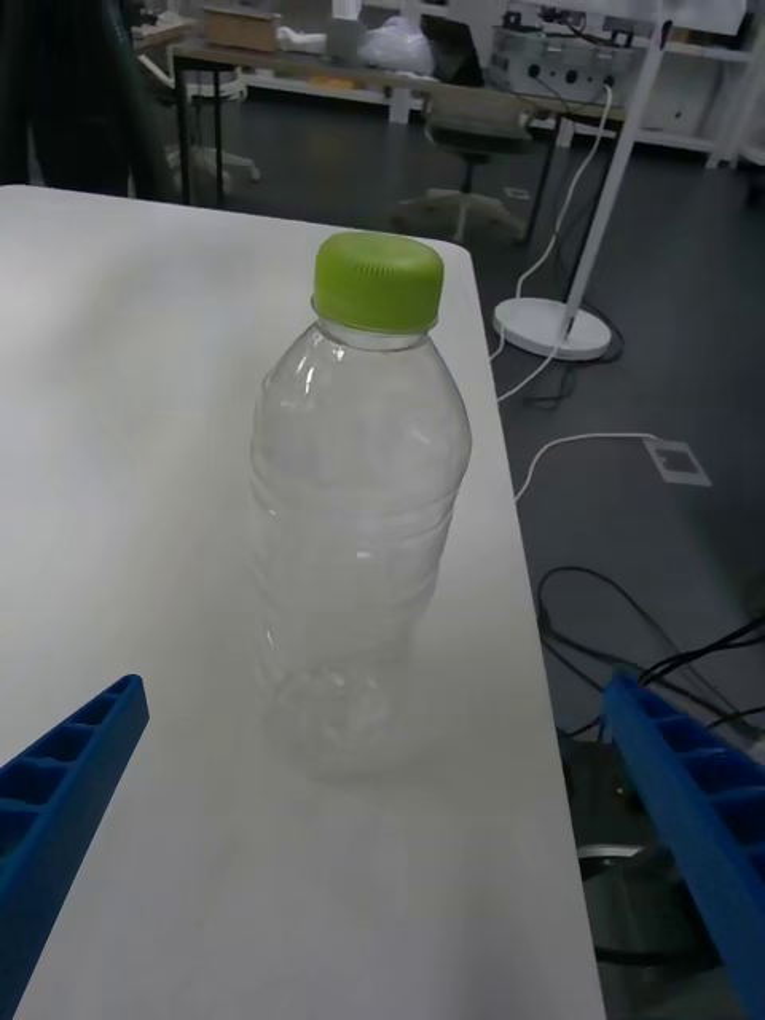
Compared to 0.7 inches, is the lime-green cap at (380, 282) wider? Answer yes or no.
Yes
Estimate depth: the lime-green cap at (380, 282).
Around 14.2 centimetres
